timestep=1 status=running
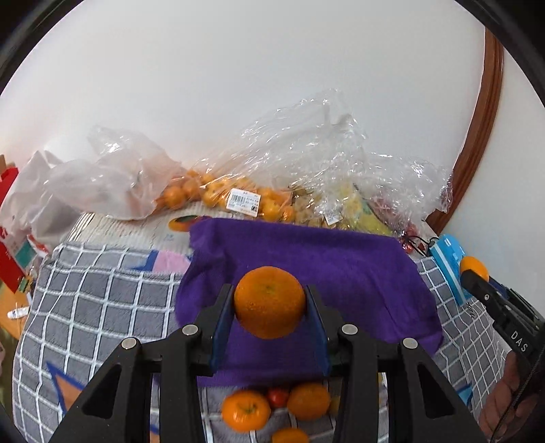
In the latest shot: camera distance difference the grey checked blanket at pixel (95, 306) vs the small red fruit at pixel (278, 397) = 2.6 centimeters
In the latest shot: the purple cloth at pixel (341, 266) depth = 31.1 centimeters
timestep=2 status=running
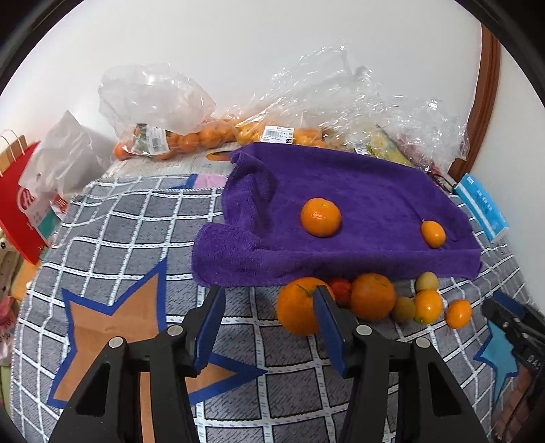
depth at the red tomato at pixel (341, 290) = 15.4 centimeters
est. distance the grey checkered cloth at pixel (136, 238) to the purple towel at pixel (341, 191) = 26.5 centimeters
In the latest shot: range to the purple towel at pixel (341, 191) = 27.8 centimeters
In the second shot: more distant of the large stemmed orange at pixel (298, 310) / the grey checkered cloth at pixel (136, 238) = the grey checkered cloth
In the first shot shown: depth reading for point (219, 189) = 35.1 centimeters
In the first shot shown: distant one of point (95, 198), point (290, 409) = point (95, 198)
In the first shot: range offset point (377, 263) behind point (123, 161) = 14.4 centimeters
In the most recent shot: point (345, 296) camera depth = 15.2 centimeters
